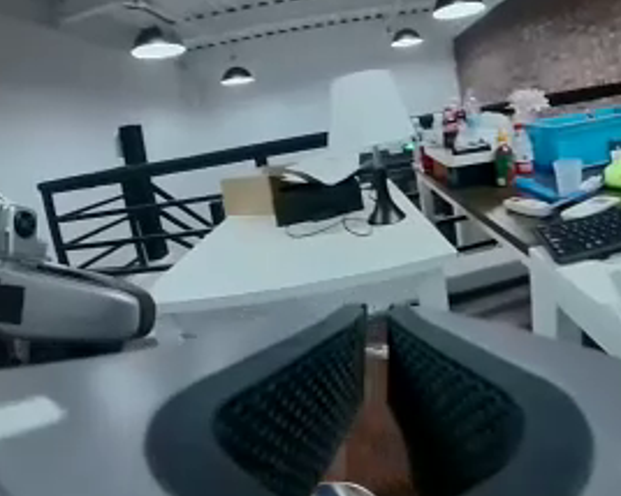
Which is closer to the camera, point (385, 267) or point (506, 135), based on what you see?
point (385, 267)

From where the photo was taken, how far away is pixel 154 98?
5.14m

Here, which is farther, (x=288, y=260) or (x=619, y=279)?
(x=288, y=260)

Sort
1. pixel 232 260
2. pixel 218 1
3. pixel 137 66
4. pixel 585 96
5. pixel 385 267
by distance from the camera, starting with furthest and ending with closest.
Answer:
pixel 137 66, pixel 218 1, pixel 585 96, pixel 232 260, pixel 385 267

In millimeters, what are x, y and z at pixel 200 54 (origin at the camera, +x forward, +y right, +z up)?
(4917, -1848, 2879)

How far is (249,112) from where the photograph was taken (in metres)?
5.12

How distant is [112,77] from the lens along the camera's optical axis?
169.68 inches

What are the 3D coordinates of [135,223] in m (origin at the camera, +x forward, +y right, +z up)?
(2.962, -1.478, 0.144)

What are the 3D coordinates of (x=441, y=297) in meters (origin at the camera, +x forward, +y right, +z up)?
(0.635, 0.235, -0.100)

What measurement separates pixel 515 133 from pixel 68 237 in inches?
164.30

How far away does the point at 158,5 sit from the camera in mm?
3913

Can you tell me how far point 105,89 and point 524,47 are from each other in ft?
18.74

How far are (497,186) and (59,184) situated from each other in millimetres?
2387

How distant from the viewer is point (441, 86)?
4.77 m

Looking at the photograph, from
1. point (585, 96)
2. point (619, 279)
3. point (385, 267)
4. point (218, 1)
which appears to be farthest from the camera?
point (218, 1)

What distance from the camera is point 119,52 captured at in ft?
14.50

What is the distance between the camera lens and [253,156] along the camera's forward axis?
1794 mm

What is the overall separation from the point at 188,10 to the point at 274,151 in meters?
4.06

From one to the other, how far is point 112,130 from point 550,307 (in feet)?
17.09

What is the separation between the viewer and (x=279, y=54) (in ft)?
15.86

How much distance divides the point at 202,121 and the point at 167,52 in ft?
7.08

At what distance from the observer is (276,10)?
4381mm

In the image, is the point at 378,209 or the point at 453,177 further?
the point at 453,177
